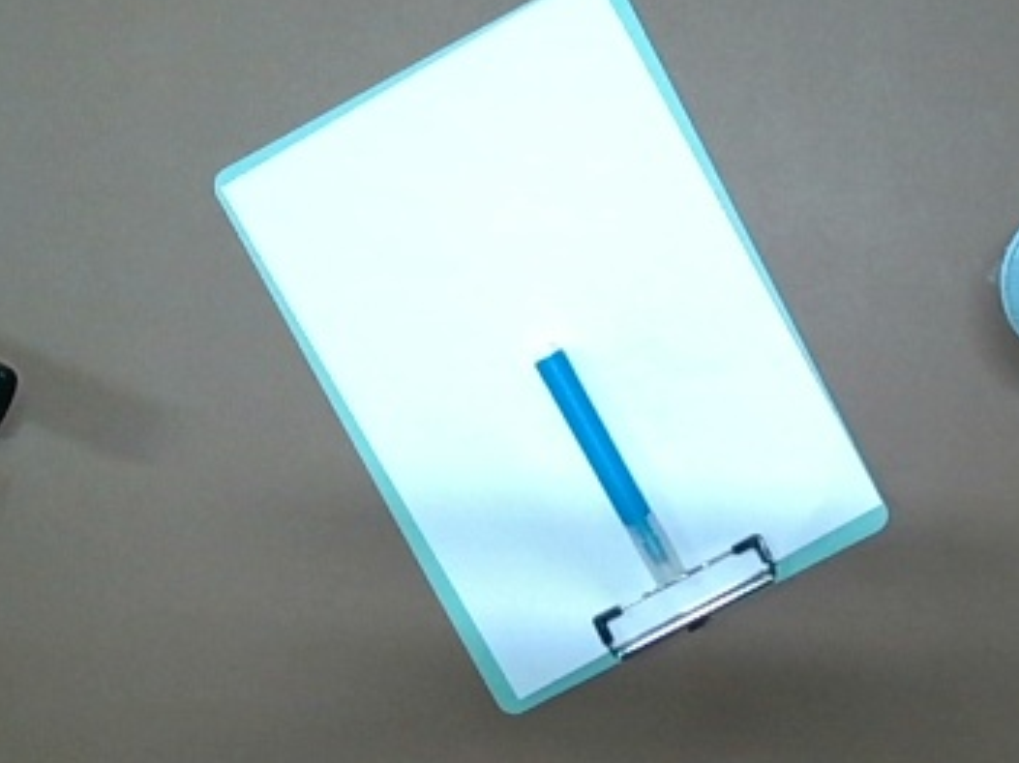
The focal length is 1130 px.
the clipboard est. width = 222 mm
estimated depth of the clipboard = 553 mm
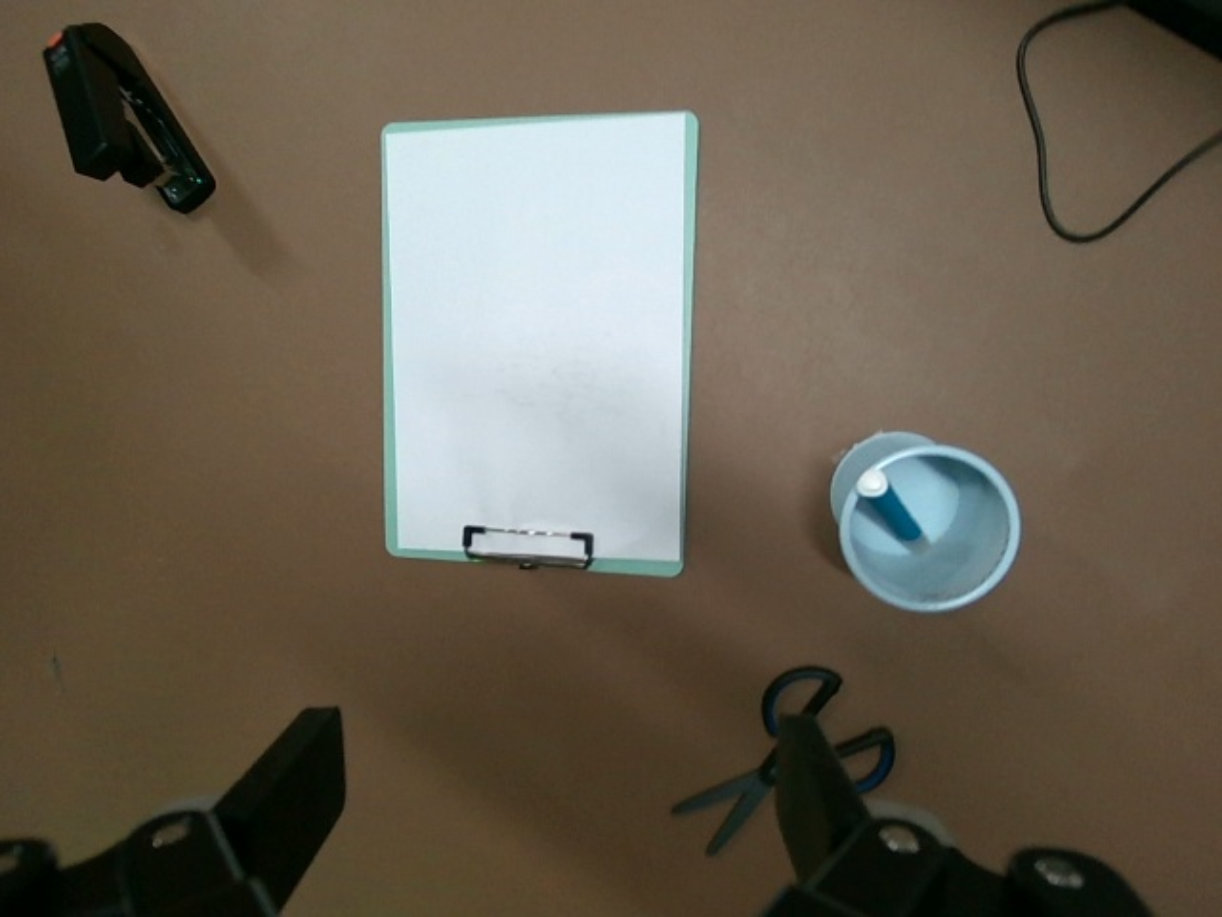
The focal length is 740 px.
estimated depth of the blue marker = 370 mm
